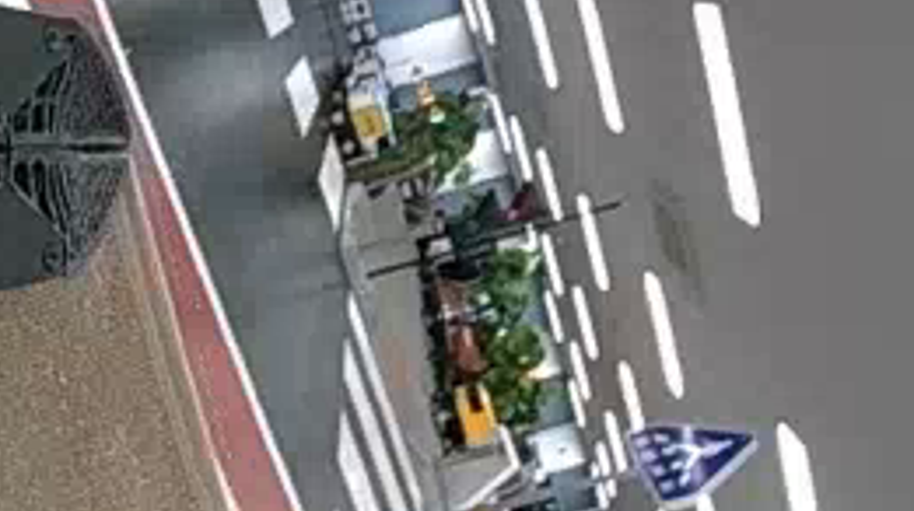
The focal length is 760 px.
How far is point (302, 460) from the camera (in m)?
3.878
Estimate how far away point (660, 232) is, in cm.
625.3
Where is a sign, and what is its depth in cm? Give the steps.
Location: (688, 456)
Endpoints: (635, 469), (737, 469)
Span in the image = 737 - 635 = 102 px
True span ≈ 40.0 cm
Distance from the camera = focal length × true span / span in the image = 760 × 40.0 / 102 = 298.0 cm
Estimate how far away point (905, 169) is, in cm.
276.9
